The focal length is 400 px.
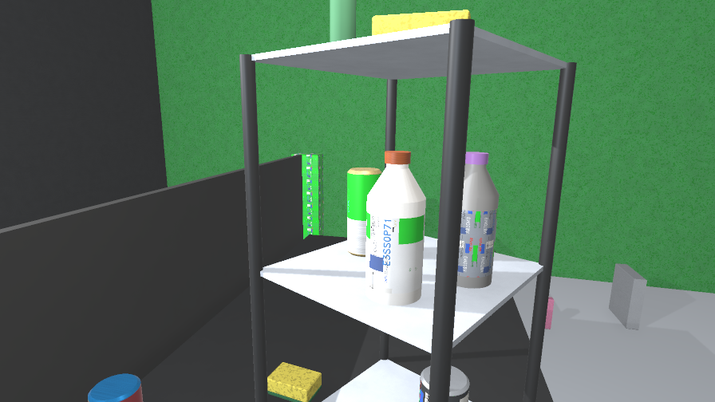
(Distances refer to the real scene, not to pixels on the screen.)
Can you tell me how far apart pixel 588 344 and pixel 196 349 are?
8.087 ft

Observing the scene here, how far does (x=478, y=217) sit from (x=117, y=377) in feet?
1.87

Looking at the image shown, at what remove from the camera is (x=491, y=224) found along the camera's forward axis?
0.50 m

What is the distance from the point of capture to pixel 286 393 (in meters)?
0.72

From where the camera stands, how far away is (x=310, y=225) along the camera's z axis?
211.7 cm

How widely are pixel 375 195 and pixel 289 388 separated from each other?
46.0cm

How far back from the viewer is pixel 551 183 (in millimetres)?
567

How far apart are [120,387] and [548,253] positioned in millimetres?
649

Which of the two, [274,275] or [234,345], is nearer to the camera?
[274,275]

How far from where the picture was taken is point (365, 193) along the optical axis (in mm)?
595

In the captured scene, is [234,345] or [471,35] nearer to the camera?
[471,35]

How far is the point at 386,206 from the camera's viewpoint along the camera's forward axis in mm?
439

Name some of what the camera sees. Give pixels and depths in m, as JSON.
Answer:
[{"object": "sponge", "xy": [294, 383], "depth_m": 0.723}, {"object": "bottle", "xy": [477, 223], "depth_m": 0.492}, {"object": "can", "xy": [358, 206], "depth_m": 0.601}]

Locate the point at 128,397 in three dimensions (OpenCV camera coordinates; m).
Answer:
(-0.322, 0.277, 0.561)

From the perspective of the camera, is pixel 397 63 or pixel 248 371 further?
pixel 248 371

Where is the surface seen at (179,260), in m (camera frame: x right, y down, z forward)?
(-0.413, 0.138, 0.922)

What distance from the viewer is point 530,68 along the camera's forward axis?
53.8 centimetres

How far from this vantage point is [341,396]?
72.7cm
